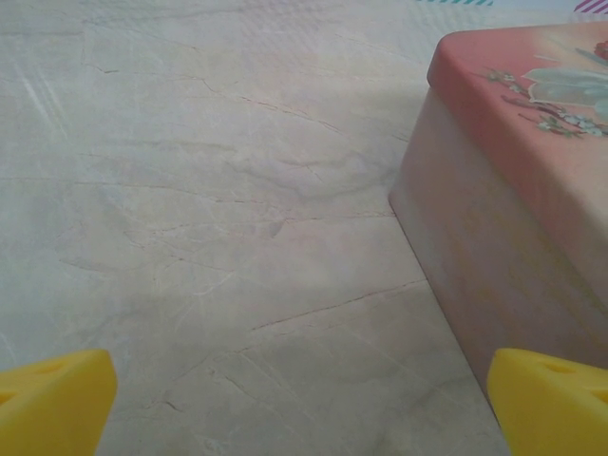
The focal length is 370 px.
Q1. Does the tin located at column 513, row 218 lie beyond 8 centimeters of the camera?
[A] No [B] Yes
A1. B

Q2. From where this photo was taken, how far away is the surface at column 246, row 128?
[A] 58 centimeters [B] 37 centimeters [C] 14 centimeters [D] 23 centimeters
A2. D

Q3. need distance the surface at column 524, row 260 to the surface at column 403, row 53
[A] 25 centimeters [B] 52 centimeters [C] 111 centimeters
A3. A

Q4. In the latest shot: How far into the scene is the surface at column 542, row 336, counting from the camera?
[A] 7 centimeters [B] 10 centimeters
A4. B

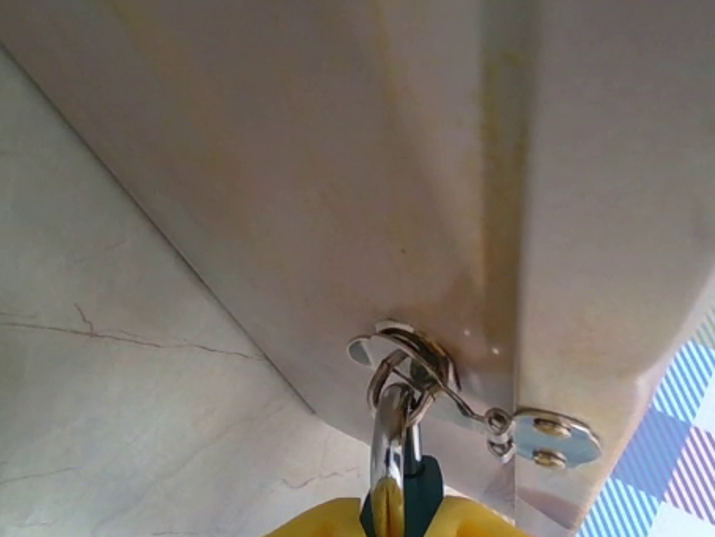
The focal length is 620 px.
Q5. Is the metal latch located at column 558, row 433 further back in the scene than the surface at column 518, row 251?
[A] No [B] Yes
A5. B

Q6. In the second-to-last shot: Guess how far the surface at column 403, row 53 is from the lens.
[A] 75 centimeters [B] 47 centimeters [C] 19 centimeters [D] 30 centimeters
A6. D

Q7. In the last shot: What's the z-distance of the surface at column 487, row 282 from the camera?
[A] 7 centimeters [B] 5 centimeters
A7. A

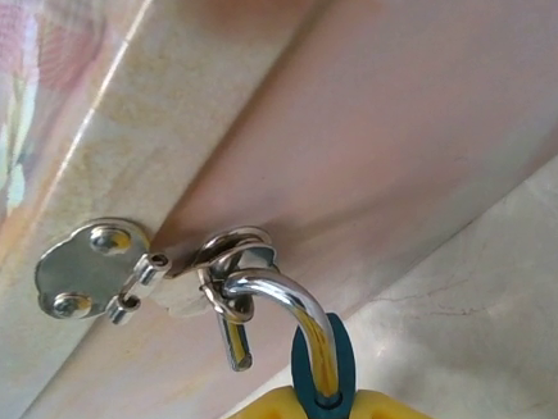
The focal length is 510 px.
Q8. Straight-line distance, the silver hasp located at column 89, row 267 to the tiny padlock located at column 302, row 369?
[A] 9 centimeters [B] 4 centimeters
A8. B

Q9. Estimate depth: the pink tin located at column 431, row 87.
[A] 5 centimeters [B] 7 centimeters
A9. B

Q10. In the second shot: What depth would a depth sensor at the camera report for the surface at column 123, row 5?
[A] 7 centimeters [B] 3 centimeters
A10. A

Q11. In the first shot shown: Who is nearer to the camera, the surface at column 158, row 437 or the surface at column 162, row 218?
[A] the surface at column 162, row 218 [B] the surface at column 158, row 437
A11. B

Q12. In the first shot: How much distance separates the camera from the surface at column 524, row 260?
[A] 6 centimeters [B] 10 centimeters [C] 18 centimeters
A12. B

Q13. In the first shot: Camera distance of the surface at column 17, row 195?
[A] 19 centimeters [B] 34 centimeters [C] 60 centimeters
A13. A

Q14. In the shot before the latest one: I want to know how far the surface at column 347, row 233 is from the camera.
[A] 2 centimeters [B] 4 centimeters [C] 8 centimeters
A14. C

